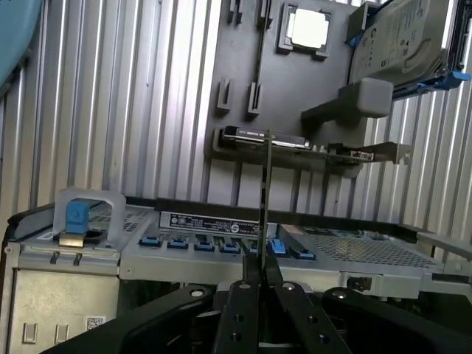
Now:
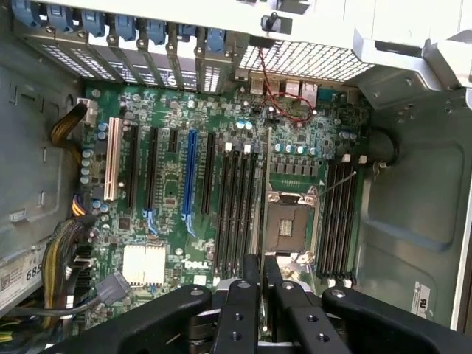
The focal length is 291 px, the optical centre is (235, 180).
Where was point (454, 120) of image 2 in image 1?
out of view
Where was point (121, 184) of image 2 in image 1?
hidden
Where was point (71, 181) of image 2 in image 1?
hidden
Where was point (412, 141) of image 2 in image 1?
[447, 308]
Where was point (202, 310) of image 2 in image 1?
on the gripper
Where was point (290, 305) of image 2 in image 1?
on the gripper
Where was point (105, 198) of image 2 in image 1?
hidden
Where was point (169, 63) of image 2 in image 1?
hidden
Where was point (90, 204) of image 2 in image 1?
hidden
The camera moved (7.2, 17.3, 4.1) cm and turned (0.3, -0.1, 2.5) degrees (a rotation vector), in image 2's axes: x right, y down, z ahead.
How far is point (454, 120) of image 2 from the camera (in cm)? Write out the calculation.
In image 1: out of view, so can't triangulate
Depth by eye ≈ 23.2 cm
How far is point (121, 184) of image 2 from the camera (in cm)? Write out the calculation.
In image 1: hidden, so can't triangulate
Depth by eye ≈ 30.8 cm
